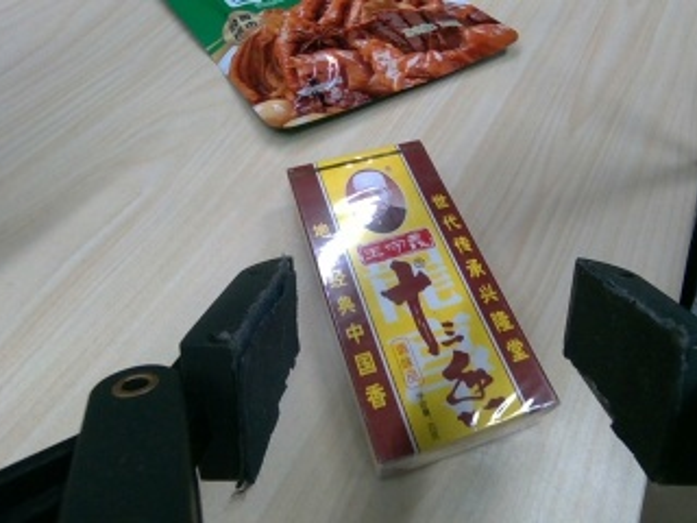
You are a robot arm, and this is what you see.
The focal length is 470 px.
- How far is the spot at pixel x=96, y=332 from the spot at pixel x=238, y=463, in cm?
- Roughly 13.5 cm.
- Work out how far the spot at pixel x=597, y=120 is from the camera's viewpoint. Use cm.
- Roughly 24.1 cm.
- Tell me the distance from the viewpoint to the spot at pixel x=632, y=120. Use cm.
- Roughly 24.1 cm.
